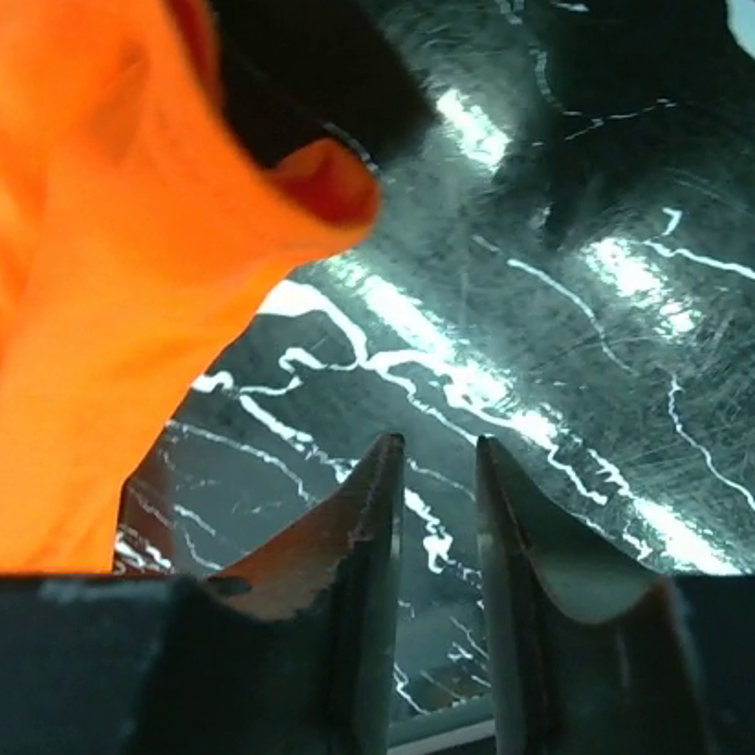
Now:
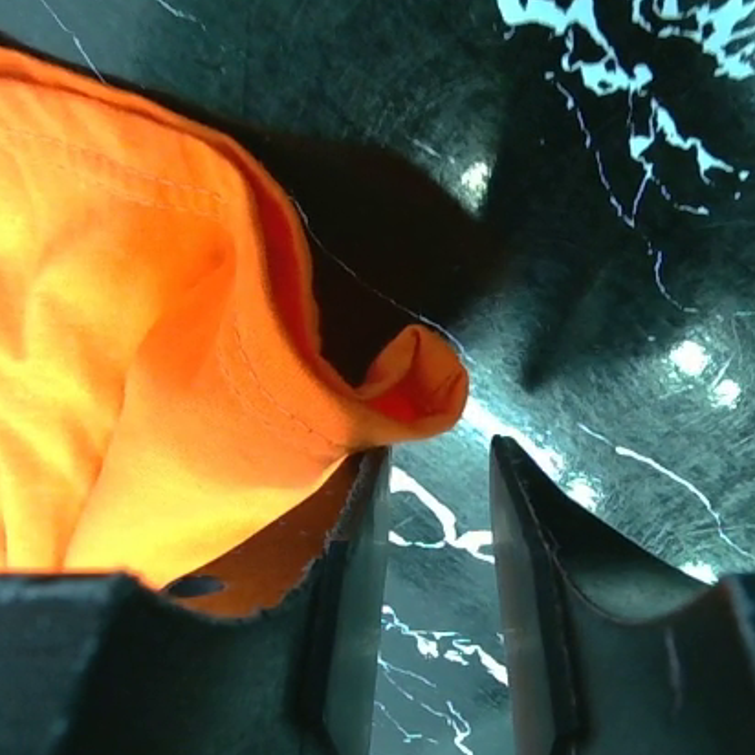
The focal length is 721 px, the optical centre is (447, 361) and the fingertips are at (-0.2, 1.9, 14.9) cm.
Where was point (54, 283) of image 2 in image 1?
out of view
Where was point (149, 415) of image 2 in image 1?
[72, 226]
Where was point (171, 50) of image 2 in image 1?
out of view
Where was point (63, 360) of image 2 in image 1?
out of view
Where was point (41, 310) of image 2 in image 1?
out of view
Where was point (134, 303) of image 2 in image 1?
[52, 105]
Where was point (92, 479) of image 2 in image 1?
[18, 295]
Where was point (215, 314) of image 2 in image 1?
[133, 114]
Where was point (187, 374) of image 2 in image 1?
[108, 182]
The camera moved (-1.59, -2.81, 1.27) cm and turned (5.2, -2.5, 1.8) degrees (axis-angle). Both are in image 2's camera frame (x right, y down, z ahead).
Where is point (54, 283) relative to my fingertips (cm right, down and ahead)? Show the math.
Match in image 1: out of view, so can't triangulate
Depth by eye ≈ 16.3 cm
Right of the camera = (x - centre x) · depth / focal length = (54 - 447) · 16.3 / 721 = -8.9 cm
Down from the camera = (y - centre y) · depth / focal length = (283 - 361) · 16.3 / 721 = -1.8 cm
Offset = (right, down, depth) - fingertips = (-8.9, -1.8, 16.3) - (-0.2, 1.9, 14.9) = (-8.7, -3.7, 1.4) cm
Between the fingers? no
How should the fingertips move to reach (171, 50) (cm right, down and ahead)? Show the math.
Match in image 1: out of view, so can't triangulate
Depth by eye ≈ 13.4 cm
Right of the camera = (x - centre x) · depth / focal length = (171 - 447) · 13.4 / 721 = -5.1 cm
Down from the camera = (y - centre y) · depth / focal length = (50 - 361) · 13.4 / 721 = -5.8 cm
Offset = (right, down, depth) - fingertips = (-5.1, -5.8, 13.4) - (-0.2, 1.9, 14.9) = (-4.9, -7.7, -1.5) cm
Between the fingers? no
